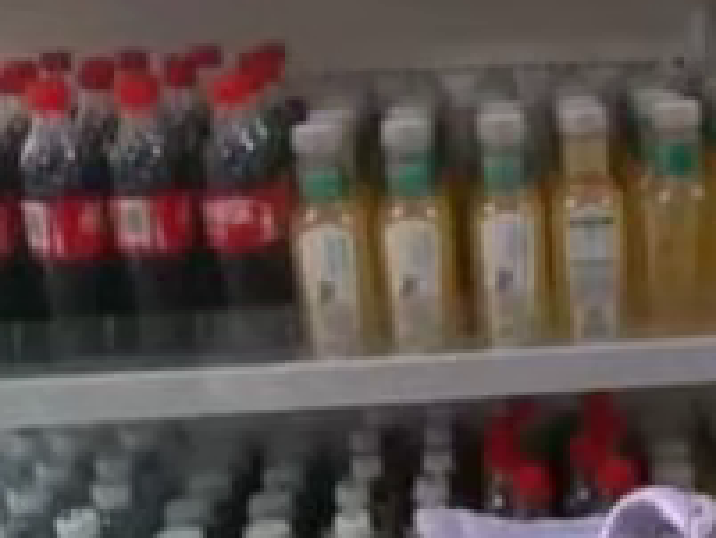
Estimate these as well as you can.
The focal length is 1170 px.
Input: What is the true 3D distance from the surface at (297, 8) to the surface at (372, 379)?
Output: 50.1 centimeters
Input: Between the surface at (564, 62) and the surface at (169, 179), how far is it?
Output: 49.9 centimeters
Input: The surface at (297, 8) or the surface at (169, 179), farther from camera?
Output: the surface at (297, 8)
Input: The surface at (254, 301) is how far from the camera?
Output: 102.8 centimeters
